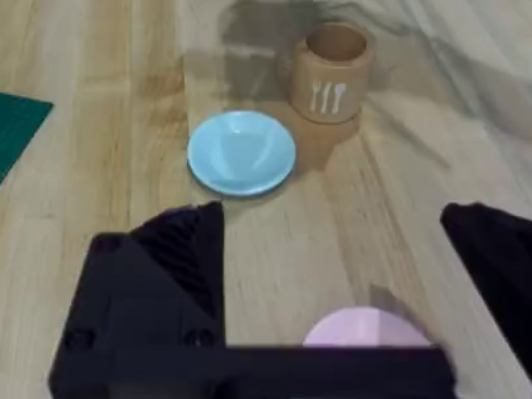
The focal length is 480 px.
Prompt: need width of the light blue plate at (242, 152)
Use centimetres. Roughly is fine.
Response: About 8 centimetres.

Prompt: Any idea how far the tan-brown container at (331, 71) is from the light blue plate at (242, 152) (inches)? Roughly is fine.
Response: About 3 inches.

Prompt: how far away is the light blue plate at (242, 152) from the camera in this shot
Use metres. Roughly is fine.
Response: About 0.36 metres.

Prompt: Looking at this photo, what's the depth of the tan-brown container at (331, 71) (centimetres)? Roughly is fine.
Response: About 34 centimetres.

